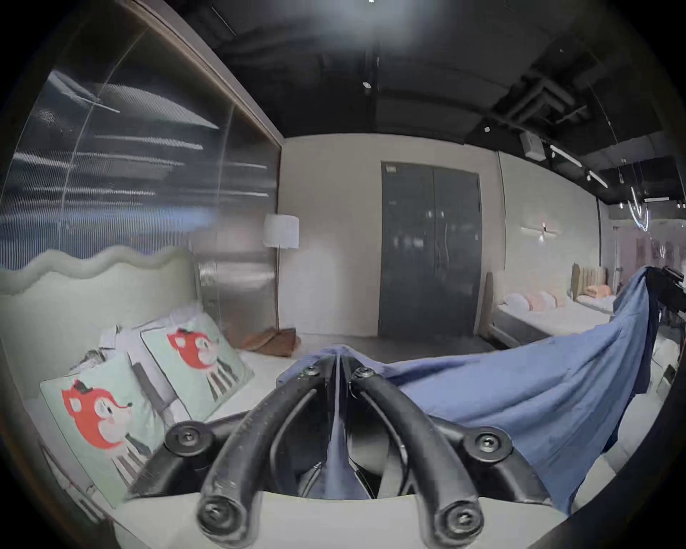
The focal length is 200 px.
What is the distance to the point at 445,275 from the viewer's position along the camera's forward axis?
2469mm

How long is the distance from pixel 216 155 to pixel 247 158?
21.20 inches

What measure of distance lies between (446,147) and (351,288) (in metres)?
2.423

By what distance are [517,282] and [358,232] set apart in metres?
2.344

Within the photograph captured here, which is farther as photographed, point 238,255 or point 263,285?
point 263,285

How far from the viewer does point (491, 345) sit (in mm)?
2150

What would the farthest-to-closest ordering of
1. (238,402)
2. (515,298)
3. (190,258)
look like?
(515,298) → (190,258) → (238,402)

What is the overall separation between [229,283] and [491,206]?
11.002 ft

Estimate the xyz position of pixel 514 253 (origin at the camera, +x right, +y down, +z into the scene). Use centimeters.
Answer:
(253.7, -29.7, 231.4)

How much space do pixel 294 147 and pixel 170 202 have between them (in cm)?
210.2

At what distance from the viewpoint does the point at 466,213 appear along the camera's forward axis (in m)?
2.357

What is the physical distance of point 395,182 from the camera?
7.878ft

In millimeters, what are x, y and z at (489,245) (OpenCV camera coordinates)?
(2052, -406, 2362)

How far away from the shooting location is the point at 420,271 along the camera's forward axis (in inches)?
98.17

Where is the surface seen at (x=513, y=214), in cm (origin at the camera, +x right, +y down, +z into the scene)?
(253.5, -89.2, 225.4)

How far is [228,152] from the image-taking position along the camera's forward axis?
139.2 centimetres

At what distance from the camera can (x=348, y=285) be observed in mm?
2576

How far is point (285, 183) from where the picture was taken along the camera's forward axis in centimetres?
251.7

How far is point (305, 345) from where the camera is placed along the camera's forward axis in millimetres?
2307

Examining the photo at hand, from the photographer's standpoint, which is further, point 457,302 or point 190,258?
point 457,302

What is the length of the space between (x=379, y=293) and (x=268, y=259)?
4.767 feet

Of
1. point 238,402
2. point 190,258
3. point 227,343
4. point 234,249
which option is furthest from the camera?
point 234,249

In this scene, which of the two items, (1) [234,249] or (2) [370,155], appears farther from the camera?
(2) [370,155]
